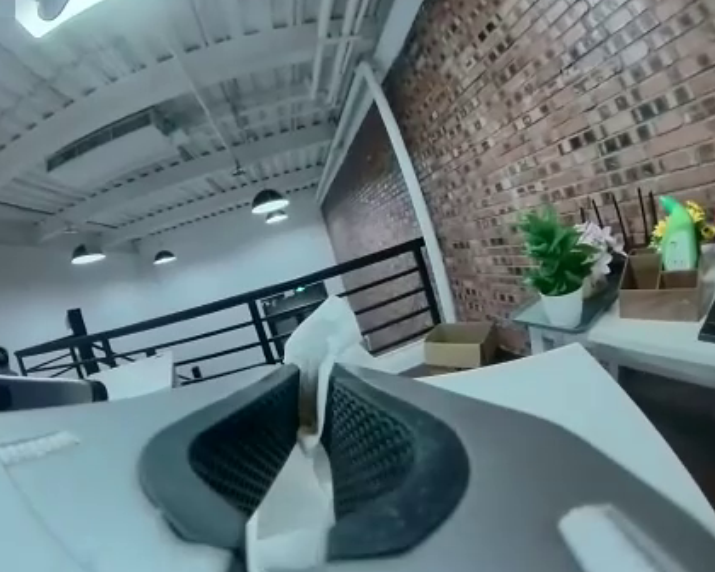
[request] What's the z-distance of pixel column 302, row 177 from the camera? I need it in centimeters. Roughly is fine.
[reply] 409
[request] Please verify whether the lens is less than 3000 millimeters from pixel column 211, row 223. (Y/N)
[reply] N
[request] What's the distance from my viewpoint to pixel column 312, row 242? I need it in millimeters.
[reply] 4969
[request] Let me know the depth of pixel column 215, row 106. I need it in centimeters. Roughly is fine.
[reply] 178
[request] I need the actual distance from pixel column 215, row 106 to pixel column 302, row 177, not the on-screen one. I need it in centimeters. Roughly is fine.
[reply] 235
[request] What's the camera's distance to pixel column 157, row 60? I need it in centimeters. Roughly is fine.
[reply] 104
